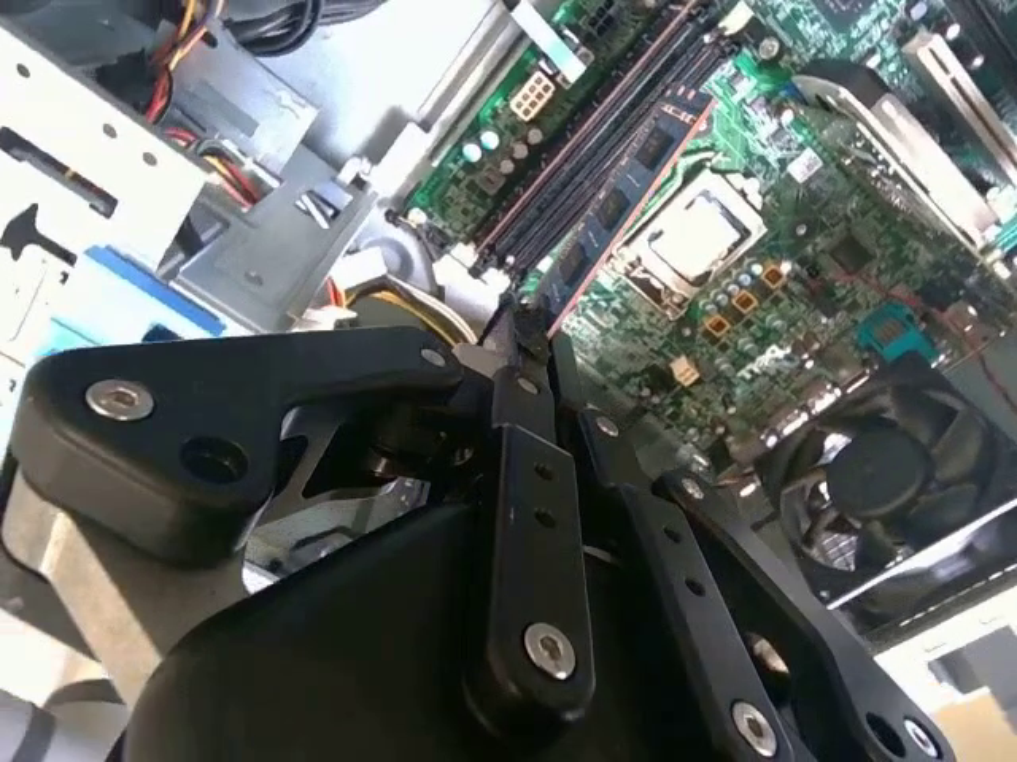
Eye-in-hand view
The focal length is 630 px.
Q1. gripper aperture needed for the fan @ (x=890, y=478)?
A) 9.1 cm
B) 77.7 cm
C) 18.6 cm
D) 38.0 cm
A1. A

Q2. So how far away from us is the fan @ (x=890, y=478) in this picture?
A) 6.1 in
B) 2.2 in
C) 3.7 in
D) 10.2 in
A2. D

